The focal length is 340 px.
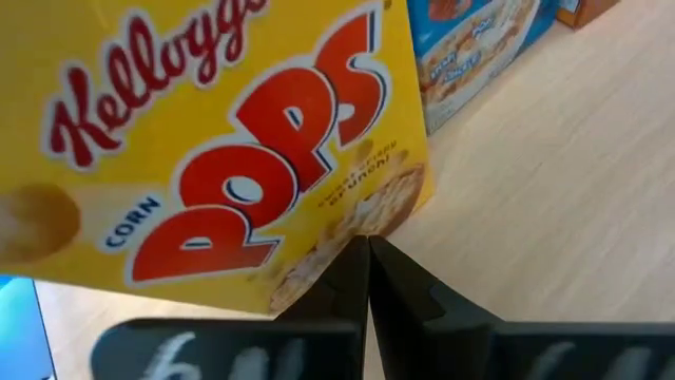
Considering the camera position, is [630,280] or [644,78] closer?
[630,280]

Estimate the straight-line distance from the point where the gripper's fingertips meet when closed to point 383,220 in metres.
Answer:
0.01

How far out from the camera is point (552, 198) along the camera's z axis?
11.7cm

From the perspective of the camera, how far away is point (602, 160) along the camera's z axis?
0.12 meters

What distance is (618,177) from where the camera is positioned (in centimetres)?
11.3

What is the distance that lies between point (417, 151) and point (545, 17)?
8.4 cm

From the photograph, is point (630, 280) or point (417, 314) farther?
point (630, 280)

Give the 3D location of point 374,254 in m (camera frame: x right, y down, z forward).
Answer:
(0.009, 0.016, 0.089)

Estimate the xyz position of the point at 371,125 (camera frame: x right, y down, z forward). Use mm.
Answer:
(8, -17, 85)

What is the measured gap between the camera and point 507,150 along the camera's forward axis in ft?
0.42

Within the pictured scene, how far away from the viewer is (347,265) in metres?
0.08

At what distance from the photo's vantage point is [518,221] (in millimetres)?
117

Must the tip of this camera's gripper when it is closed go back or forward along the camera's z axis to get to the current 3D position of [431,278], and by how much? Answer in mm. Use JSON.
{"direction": "back", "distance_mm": 34}

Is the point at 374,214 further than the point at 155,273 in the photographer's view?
Yes

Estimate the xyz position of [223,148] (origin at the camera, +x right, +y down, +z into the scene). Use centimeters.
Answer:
(-2.2, -0.8, 6.4)

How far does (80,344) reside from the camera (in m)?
0.15

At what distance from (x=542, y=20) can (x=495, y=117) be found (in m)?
0.04

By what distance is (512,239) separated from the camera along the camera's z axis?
116mm

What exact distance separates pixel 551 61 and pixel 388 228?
95mm

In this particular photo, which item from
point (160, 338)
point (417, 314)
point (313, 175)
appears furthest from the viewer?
point (313, 175)

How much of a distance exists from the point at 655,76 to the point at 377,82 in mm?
116

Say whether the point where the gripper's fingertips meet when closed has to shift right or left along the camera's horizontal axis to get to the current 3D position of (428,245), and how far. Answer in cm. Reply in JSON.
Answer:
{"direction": "right", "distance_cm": 2.2}

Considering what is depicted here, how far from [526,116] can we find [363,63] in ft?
0.29

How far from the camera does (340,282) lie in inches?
2.85

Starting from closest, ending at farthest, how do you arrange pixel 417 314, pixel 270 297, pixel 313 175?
pixel 417 314
pixel 313 175
pixel 270 297

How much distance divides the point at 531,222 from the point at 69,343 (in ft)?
0.67

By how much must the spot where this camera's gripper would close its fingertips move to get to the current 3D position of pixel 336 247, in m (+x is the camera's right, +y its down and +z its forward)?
(-0.011, -0.002, 0.001)
